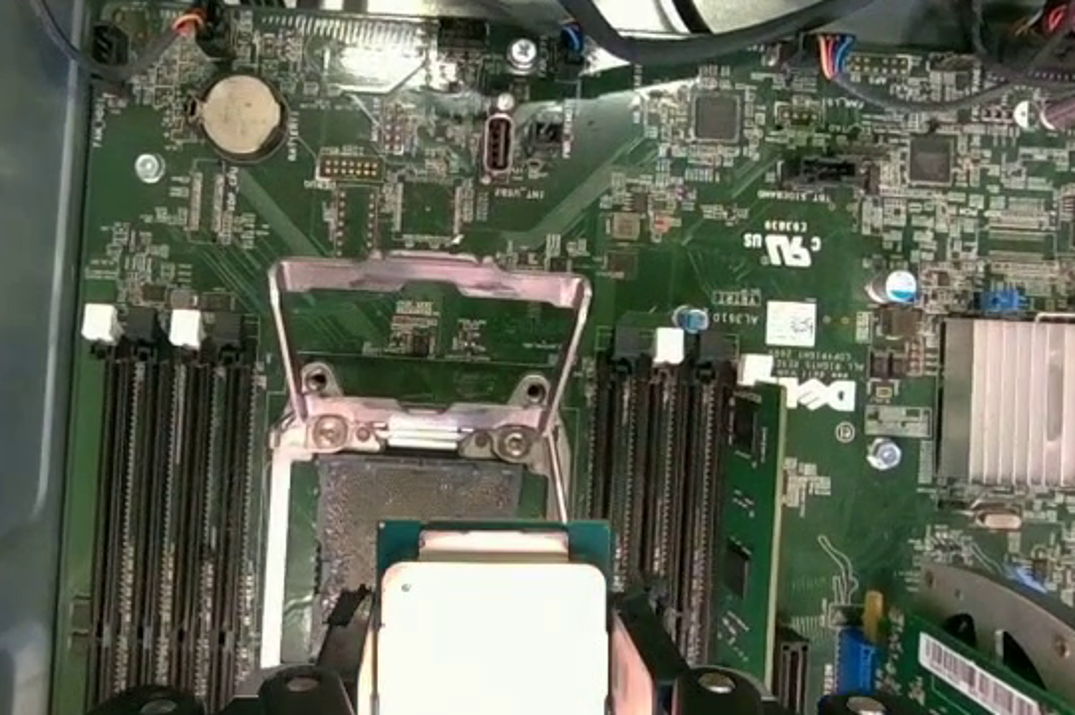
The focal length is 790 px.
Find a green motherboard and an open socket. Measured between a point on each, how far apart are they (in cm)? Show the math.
Green motherboard: pixel (410, 185), depth ≈ 20.6 cm
Open socket: pixel (410, 503), depth ≈ 19.8 cm
Gap in the image plane ≈ 8.1 cm
Depth gap = 20.6 - 19.8 = 0.8 cm
Straight-line distance = sqrt(gap in the image plane^2 + depth gap^2) = sqrt(8.1^2 + 0.8^2) = 8.1 cm
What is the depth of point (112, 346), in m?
0.190
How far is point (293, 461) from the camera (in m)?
0.200
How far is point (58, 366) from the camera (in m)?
0.196
